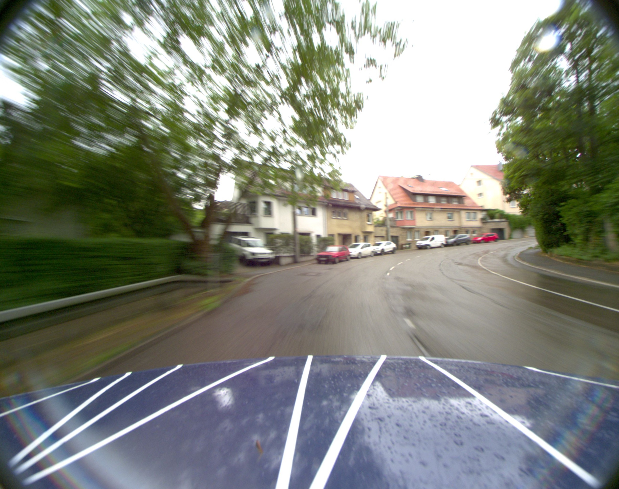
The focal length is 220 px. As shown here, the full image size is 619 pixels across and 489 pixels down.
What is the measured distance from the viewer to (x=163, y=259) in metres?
8.28

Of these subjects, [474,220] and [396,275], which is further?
[474,220]

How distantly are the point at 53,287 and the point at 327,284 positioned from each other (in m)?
7.66

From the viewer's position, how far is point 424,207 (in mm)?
33785

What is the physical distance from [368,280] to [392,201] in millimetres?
28644

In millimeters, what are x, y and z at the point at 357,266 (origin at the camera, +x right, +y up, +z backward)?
(3303, -1353, -15285)

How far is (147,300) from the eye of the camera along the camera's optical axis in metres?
4.24

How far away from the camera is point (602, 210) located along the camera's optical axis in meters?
8.48

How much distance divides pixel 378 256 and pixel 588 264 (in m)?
14.2

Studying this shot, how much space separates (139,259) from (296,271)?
7866 millimetres

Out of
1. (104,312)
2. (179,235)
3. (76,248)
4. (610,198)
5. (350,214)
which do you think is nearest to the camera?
(104,312)

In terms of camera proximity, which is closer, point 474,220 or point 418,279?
point 418,279

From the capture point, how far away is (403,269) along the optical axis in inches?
494

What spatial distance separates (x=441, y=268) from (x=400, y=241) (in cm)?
2160

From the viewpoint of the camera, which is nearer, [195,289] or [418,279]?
[195,289]

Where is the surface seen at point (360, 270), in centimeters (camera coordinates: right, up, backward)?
(292, -140, -1272)

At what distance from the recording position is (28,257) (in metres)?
4.78

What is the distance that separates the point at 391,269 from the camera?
511 inches

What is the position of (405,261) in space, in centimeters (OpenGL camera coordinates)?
(744, -113, -1714)

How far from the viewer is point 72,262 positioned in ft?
17.6

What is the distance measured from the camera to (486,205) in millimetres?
45462

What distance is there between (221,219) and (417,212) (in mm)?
29065

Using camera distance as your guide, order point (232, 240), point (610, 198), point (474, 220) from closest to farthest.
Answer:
1. point (610, 198)
2. point (232, 240)
3. point (474, 220)
